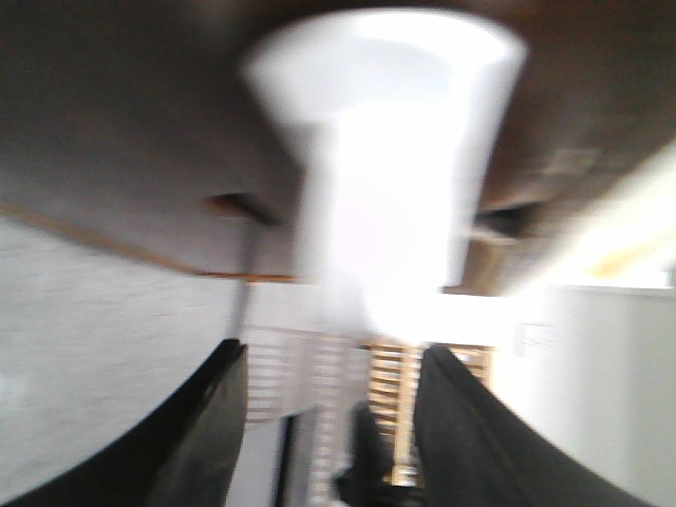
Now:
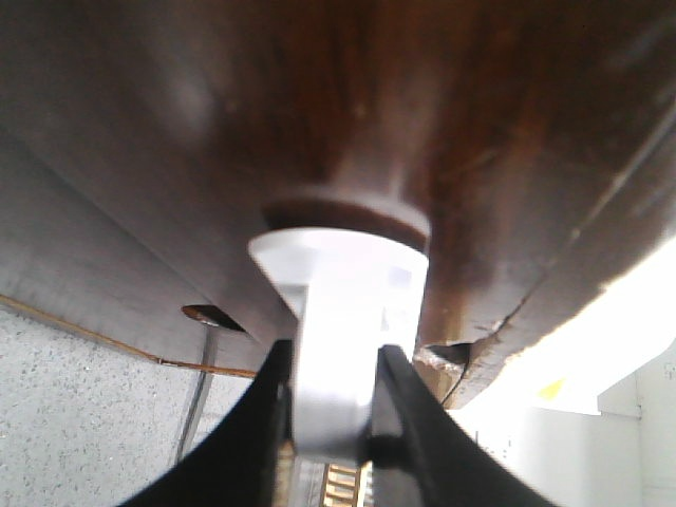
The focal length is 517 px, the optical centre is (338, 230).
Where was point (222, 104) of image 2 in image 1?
out of view
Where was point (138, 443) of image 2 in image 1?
[185, 354]
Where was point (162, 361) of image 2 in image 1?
[203, 273]
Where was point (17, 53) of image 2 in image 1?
out of view
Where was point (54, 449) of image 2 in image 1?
[99, 363]
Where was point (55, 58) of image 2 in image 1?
out of view
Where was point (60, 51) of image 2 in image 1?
out of view
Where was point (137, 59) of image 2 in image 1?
out of view
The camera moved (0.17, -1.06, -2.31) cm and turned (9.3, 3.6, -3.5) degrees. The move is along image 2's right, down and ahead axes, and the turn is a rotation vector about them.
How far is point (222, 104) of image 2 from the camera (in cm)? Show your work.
In image 1: out of view, so can't triangulate
Estimated depth: about 6.4 cm
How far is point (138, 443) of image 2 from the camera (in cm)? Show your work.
In image 1: (185, 354)
Lens distortion: small
With the camera's turn undone = (185, 354) rotated by (-9.3, -3.6, 3.5) degrees = (129, 439)
Shift in x = 129 - 138 = -9 px, too small to triangulate
Estimated depth: about 35.6 cm
